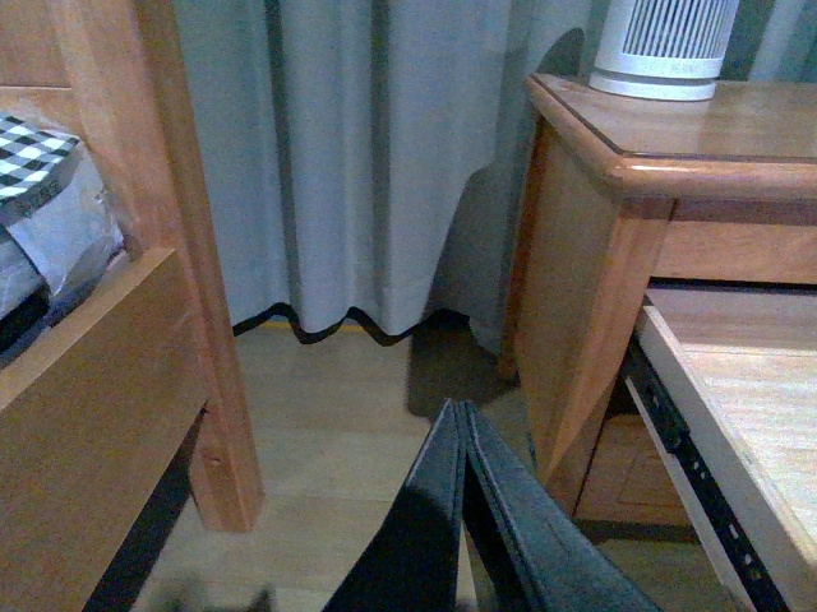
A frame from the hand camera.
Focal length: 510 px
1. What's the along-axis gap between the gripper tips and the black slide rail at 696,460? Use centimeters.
13.4
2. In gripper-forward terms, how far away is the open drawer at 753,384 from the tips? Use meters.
0.200
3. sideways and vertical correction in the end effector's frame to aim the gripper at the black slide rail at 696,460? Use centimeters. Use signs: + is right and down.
15.9, 15.2
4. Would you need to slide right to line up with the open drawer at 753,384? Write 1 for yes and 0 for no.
1
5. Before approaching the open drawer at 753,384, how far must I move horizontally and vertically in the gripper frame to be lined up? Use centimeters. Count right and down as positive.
23.0, 14.8
